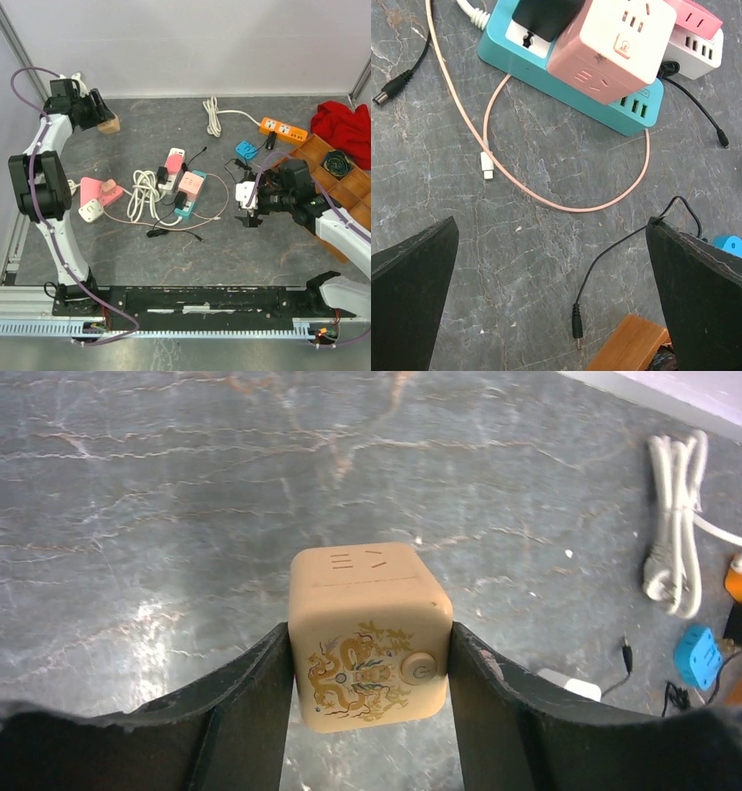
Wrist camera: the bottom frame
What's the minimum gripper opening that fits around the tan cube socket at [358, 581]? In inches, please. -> Approximately 2 inches
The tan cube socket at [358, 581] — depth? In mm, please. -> Approximately 132 millimeters
